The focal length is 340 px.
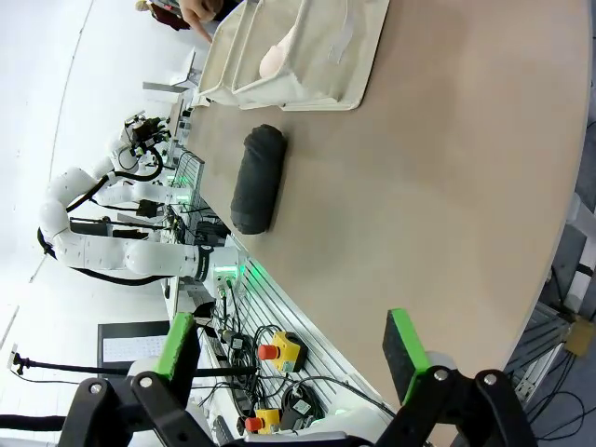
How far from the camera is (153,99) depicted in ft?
13.330

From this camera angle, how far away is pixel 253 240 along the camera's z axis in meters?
0.725

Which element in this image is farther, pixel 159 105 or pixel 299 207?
pixel 159 105

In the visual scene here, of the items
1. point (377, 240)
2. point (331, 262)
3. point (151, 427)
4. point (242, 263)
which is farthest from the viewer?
point (242, 263)

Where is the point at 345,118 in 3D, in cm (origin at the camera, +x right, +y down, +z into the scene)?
(7.0, -16.8, 48.8)

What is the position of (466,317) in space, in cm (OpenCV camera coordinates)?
(15.8, 8.2, 28.7)

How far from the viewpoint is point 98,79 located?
3.538 meters

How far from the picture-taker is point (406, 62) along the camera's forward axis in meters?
0.382

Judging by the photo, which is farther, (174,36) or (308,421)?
(174,36)

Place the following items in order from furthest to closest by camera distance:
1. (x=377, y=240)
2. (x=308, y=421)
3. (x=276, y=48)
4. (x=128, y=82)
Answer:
1. (x=128, y=82)
2. (x=308, y=421)
3. (x=276, y=48)
4. (x=377, y=240)

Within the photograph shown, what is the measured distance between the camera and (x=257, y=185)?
62.1 cm

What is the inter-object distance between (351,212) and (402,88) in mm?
179

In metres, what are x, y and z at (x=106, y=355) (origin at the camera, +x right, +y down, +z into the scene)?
(-0.790, 0.512, 1.162)

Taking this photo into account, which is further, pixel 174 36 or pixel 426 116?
pixel 174 36

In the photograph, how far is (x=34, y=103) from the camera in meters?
3.119

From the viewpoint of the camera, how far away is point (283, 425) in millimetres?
717

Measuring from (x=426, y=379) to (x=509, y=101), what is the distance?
28.7cm

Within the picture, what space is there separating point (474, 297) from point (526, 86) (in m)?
0.206

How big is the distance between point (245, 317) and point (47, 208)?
0.740 m

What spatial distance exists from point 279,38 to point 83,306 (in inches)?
155.22

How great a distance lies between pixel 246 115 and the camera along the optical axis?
0.882 m

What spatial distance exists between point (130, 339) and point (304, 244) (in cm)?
113.7

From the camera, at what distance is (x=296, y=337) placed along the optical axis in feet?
2.589
